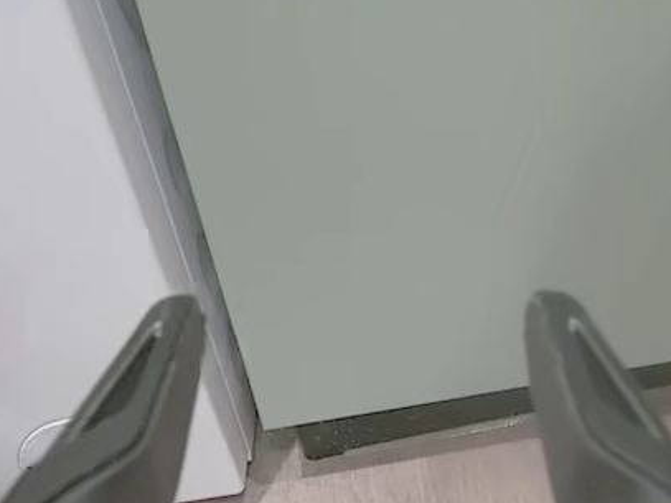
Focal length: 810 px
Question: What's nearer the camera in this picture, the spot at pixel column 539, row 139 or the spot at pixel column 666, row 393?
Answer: Looks like the spot at pixel column 539, row 139.

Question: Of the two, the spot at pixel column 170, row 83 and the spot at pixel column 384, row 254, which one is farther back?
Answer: The farther one is the spot at pixel column 384, row 254.

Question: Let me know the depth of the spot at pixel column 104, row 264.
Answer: Looks like 574 millimetres.

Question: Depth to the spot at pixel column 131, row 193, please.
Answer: Close to 547 millimetres.

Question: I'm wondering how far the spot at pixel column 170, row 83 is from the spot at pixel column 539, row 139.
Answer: Best guess: 251 millimetres.

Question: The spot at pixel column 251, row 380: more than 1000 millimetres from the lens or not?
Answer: No.

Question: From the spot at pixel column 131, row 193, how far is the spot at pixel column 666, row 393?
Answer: Approximately 537 millimetres.

